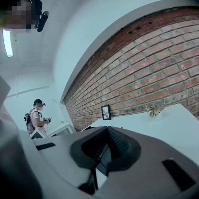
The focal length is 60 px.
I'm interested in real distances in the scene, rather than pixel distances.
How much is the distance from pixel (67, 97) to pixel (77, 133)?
65.5 inches

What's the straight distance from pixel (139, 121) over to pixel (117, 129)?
11.9 inches

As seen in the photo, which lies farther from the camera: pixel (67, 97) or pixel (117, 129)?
pixel (67, 97)

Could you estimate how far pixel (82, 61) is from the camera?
22.8 inches

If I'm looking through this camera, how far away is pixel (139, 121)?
11.6 inches

